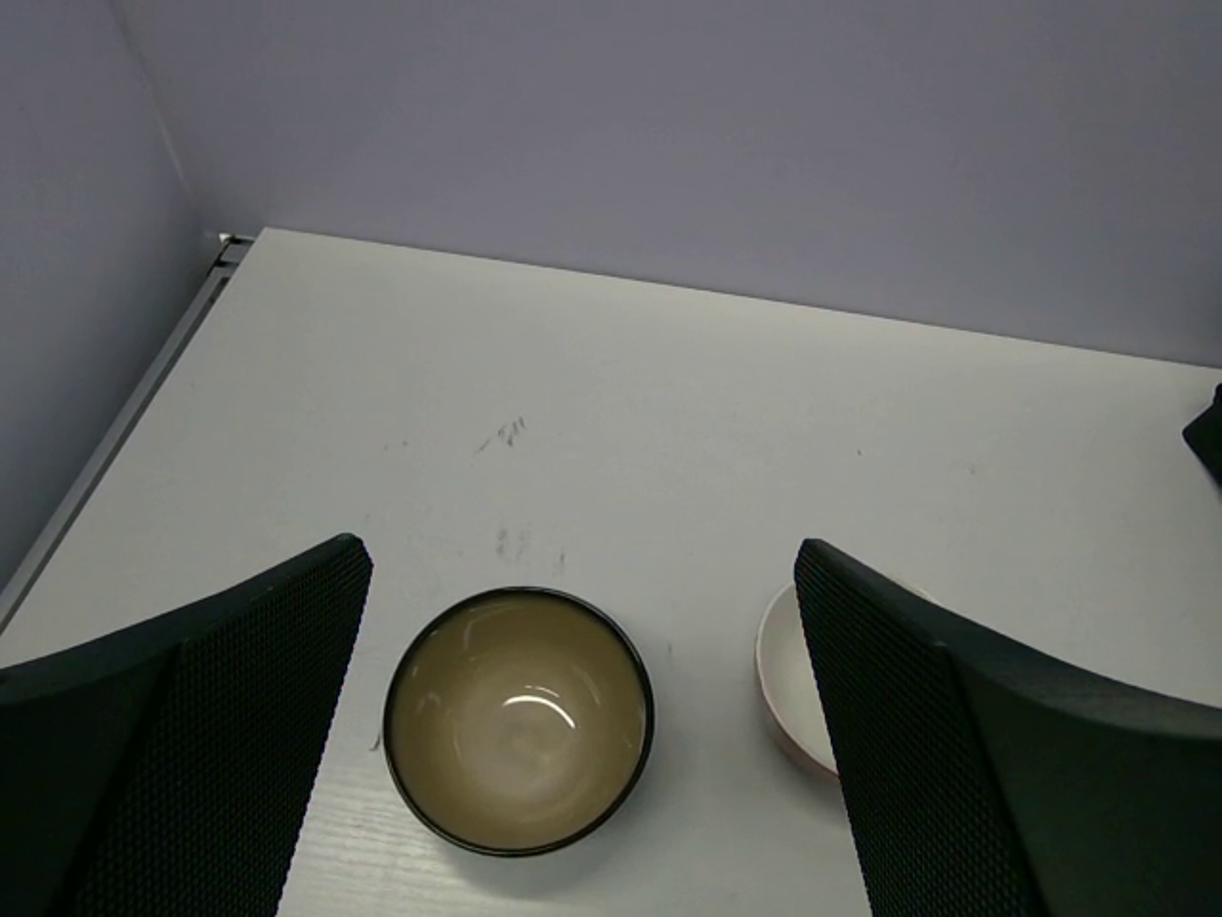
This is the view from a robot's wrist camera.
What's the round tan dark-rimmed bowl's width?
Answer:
12.2 cm.
